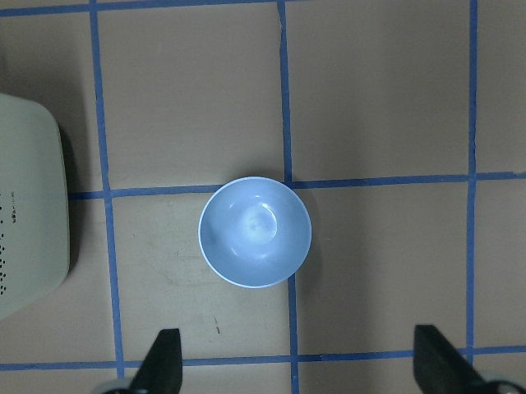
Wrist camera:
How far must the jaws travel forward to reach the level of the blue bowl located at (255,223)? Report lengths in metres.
About 0.349 metres, forward only.
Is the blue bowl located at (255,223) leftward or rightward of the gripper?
Left, no doubt.
